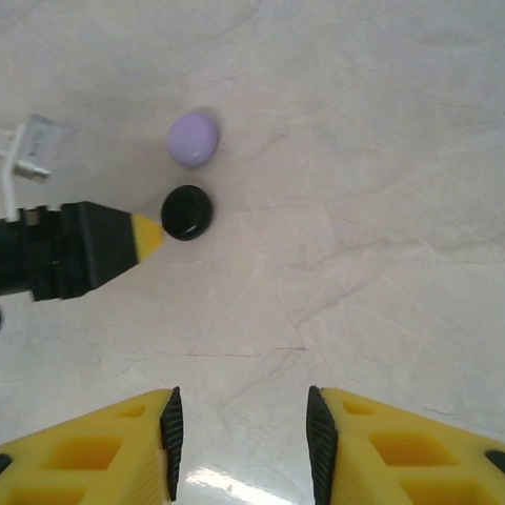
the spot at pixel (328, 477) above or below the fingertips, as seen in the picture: below
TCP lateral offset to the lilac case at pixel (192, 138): left 4.3 cm
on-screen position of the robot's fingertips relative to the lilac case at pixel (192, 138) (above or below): below
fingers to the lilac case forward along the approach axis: 30.6 cm
